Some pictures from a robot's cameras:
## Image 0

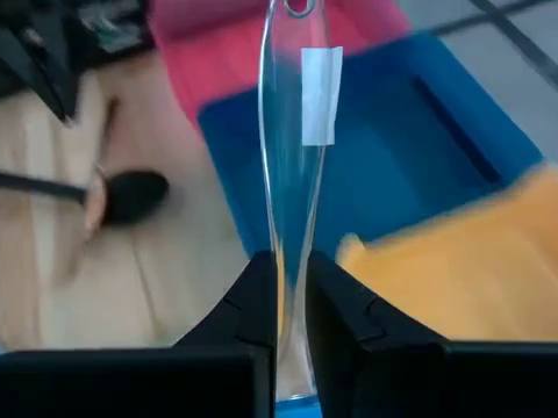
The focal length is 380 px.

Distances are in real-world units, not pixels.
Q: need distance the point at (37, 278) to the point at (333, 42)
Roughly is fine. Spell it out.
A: Seventeen inches.
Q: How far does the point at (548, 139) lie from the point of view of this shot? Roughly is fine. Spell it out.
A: Forty-eight inches.
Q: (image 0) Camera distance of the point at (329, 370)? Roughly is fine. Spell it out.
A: Three inches.
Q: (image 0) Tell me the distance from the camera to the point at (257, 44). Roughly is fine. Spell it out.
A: Nineteen inches.
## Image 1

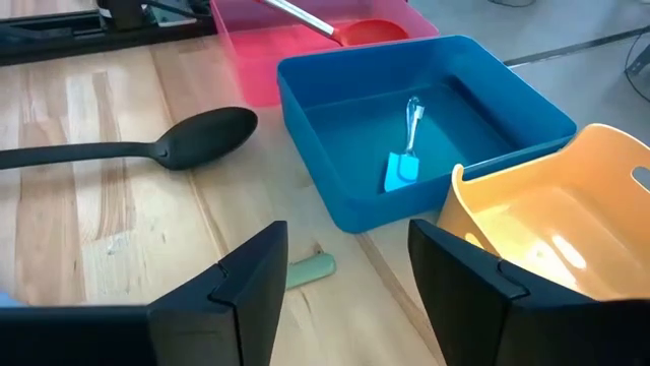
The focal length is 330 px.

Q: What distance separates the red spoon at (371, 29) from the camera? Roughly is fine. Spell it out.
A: Eighteen inches.
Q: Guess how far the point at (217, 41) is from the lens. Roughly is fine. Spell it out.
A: Eighteen inches.
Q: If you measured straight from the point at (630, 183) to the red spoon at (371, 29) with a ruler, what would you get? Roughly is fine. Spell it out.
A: Fourteen inches.
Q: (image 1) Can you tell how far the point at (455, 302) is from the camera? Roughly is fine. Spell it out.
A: Three inches.
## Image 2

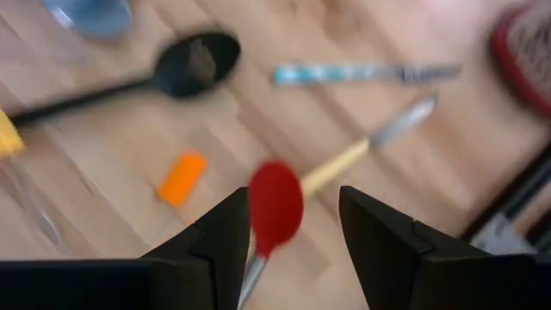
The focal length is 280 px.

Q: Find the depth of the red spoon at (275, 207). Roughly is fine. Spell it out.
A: Twelve inches.
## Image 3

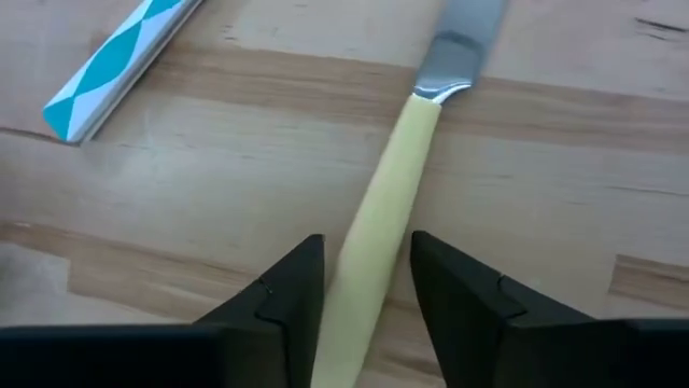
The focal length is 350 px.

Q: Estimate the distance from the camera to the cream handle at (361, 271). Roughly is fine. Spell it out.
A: Three inches.
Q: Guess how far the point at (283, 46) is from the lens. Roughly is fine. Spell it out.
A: Four inches.
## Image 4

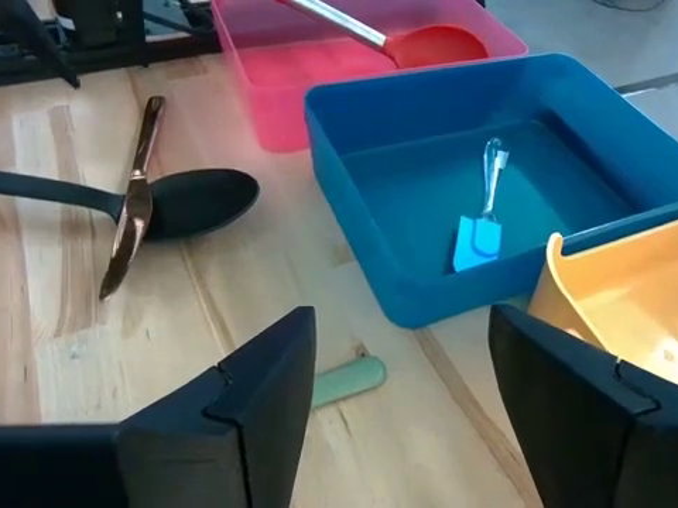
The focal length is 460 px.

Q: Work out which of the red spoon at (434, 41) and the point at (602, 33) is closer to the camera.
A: The red spoon at (434, 41).
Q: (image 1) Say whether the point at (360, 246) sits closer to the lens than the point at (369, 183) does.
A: Yes.
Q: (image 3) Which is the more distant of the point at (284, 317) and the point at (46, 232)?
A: The point at (46, 232).
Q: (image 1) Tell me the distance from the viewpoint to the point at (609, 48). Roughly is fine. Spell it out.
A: Ninety-four inches.
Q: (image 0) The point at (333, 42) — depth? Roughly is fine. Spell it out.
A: Nineteen inches.
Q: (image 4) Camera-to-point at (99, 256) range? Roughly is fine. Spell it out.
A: Twelve inches.
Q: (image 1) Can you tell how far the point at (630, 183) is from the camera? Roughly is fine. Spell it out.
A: Twelve inches.
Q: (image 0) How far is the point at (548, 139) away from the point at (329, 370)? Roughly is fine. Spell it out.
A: Fifty-seven inches.
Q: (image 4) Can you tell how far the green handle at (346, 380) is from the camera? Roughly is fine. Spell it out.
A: Ten inches.
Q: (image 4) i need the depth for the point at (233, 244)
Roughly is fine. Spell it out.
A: Thirteen inches.
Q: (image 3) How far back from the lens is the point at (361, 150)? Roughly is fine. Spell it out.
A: Four inches.
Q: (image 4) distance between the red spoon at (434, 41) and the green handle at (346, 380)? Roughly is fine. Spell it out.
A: Fourteen inches.
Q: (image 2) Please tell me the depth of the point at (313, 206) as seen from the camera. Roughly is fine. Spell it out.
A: Twelve inches.
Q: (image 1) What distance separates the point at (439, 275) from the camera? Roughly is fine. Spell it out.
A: Three inches.
